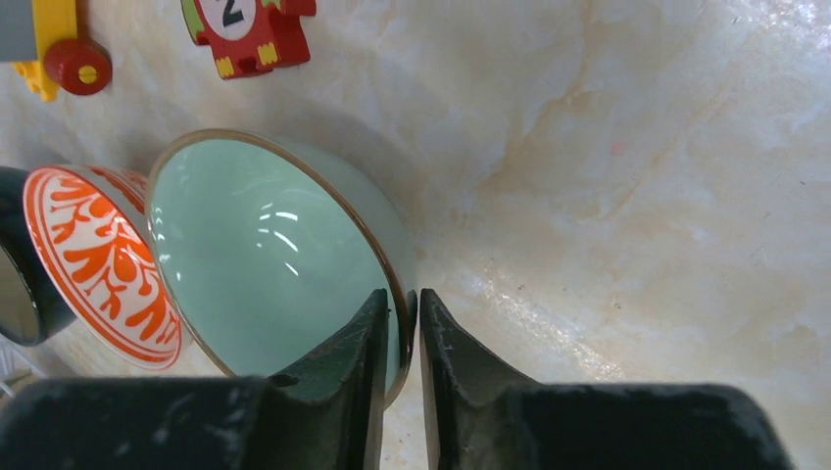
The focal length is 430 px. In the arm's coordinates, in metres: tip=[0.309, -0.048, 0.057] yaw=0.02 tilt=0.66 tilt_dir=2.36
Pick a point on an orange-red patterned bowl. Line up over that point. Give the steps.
Orange-red patterned bowl: pixel (81, 200)
Going straight down, the gripper lands at: (453, 250)
Error right in the image ≈ -0.201 m
Error up in the image ≈ 0.004 m
Image right, in the arm's axes = (cos(yaw), sin(yaw)) = (cos(0.02), sin(0.02)) = (1.000, 0.020)
Image up, in the arm's axes = (-sin(yaw), cos(yaw)) = (-0.020, 1.000)
Move = error right × image right + error up × image up = -0.201 × (1.000, 0.020) + 0.004 × (-0.020, 1.000) = (-0.201, 0.000) m
Goal = tip + move = (0.309, -0.048) + (-0.201, 0.000) = (0.108, -0.048) m
Distance to move = √((-0.201)² + 0.000²) = 0.201 m
Lined up before moving (within 0.02 m)? 0.201 ≥ 0.02, so no
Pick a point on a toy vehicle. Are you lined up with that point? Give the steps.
Toy vehicle: pixel (249, 29)
Going straight down, the gripper lands at: (453, 250)
Error right in the image ≈ -0.079 m
Error up in the image ≈ 0.087 m
Image right, in the arm's axes = (cos(yaw), sin(yaw)) = (cos(0.02), sin(0.02)) = (1.000, 0.020)
Image up, in the arm's axes = (-sin(yaw), cos(yaw)) = (-0.020, 1.000)
Move = error right × image right + error up × image up = -0.079 × (1.000, 0.020) + 0.087 × (-0.020, 1.000) = (-0.081, 0.085) m
Goal = tip + move = (0.309, -0.048) + (-0.081, 0.085) = (0.228, 0.037) m
Distance to move = √((-0.081)² + 0.085²) = 0.117 m
Lined up (within 0.02 m)? 0.117 ≥ 0.02, so no
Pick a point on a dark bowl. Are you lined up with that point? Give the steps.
Dark bowl: pixel (24, 276)
Going straight down, the gripper lands at: (453, 250)
Error right in the image ≈ -0.230 m
Error up in the image ≈ -0.038 m
Image right, in the arm's axes = (cos(yaw), sin(yaw)) = (cos(0.02), sin(0.02)) = (1.000, 0.020)
Image up, in the arm's axes = (-sin(yaw), cos(yaw)) = (-0.020, 1.000)
Move = error right × image right + error up × image up = -0.230 × (1.000, 0.020) + (-0.038) × (-0.020, 1.000) = (-0.229, -0.043) m
Goal = tip + move = (0.309, -0.048) + (-0.229, -0.043) = (0.080, -0.091) m
Distance to move = √((-0.229)² + (-0.043)²) = 0.233 m
Lined up (within 0.02 m)? 0.233 ≥ 0.02, so no
